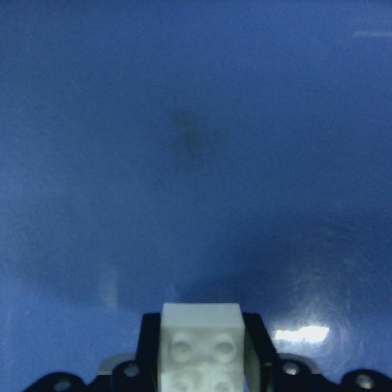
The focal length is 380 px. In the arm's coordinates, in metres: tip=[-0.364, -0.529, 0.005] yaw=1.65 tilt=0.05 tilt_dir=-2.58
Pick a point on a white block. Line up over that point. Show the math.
White block: pixel (201, 343)
Spot straight below the gripper: (204, 333)
Error right in the picture ≈ -0.002 m
Error up in the picture ≈ 0.002 m
Picture right, in the arm's axes = (cos(yaw), sin(yaw)) = (cos(1.65), sin(1.65)) = (-0.079, 0.997)
Picture up, in the arm's axes = (-sin(yaw), cos(yaw)) = (-0.997, -0.079)
Move = error right * picture right + error up * picture up = -0.002 * (-0.079, 0.997) + 0.002 * (-0.997, -0.079) = (-0.002, -0.002) m
Goal = tip + move = (-0.364, -0.529) + (-0.002, -0.002) = (-0.366, -0.531) m
Length of the move = sqrt((-0.002)^2 + (-0.002)^2) = 0.003 m
Already lined up (within 0.02 m)? 0.003 < 0.02, so yes
